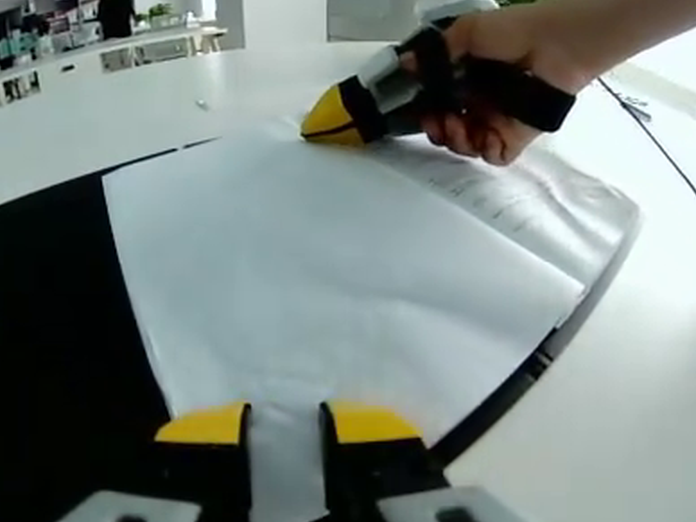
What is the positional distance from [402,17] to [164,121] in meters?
3.037

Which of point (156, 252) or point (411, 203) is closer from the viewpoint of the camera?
point (156, 252)

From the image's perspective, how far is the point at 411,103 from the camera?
0.828 feet

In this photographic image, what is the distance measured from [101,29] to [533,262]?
15.460ft

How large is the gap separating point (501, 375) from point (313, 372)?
0.243 ft

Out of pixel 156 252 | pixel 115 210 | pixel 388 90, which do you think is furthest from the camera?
pixel 388 90

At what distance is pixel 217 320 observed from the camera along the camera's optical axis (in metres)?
0.154

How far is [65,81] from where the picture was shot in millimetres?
1519

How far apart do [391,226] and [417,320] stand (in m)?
0.066

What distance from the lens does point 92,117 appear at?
409 mm

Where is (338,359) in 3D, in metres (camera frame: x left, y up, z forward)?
(0.003, -0.038, 0.142)

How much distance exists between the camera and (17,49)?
299.9 cm

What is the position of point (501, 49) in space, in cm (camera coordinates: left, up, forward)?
(-10.6, 13.3, 20.4)

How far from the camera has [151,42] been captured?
1.886m

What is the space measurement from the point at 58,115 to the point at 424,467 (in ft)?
2.145

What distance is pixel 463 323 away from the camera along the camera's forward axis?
15.7cm

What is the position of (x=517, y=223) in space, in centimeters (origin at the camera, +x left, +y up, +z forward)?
(-10.5, 2.1, 21.5)

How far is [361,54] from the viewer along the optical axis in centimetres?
81.4

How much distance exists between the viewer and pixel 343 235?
0.660 feet

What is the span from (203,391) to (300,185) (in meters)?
0.155

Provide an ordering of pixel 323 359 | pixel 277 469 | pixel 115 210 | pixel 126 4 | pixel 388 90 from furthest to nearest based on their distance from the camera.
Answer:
pixel 126 4 > pixel 388 90 > pixel 115 210 > pixel 323 359 > pixel 277 469

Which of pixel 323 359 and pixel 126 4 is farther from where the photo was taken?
pixel 126 4

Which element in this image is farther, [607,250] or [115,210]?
[115,210]
